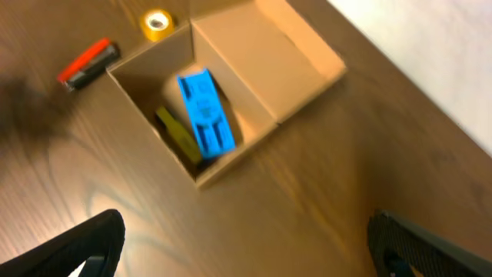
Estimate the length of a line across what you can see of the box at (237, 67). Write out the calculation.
Physical size ≈ 28.8 cm
Endpoints: (156, 128), (303, 19)
Size in the image = √((303 − 156)² + (128 − 19)²) = 183 px
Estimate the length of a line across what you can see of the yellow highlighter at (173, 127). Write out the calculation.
Physical size ≈ 10.8 cm
Endpoints: (159, 109), (200, 160)
Size in the image = √((200 − 159)² + (160 − 109)²) = 65 px
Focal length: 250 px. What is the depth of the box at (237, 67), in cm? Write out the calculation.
Depth = focal length × physical size / size in the image = 250 × 28.8 / 183 = 39.3 cm
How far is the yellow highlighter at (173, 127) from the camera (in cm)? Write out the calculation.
Depth = focal length × physical size / size in the image = 250 × 10.8 / 65 = 41.5 cm
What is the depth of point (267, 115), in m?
0.34
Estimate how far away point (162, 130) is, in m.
0.41
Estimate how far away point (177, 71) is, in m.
0.43
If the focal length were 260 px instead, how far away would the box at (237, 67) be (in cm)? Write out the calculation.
Depth = focal length × physical size / size in the image = 260 × 28.8 / 183 = 40.9 cm
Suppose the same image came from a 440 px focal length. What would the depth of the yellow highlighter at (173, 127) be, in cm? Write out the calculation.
Depth = focal length × physical size / size in the image = 440 × 10.8 / 65 = 73.1 cm
